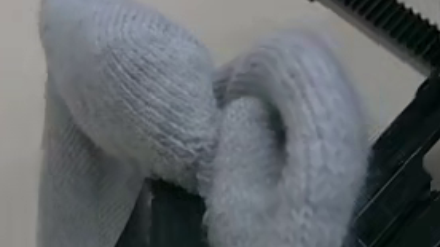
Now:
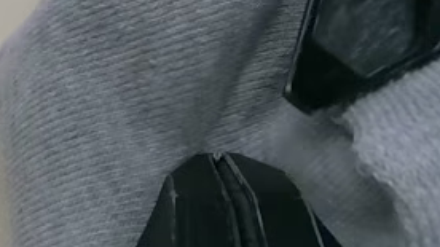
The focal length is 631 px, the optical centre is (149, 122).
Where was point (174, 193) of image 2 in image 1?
on the gripper
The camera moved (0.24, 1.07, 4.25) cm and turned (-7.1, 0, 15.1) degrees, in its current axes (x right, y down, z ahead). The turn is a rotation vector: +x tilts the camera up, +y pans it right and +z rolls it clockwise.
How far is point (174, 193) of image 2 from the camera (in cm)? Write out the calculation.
Same point in image 1: it moves with the camera, so can't triangulate
Depth: about 7.6 cm
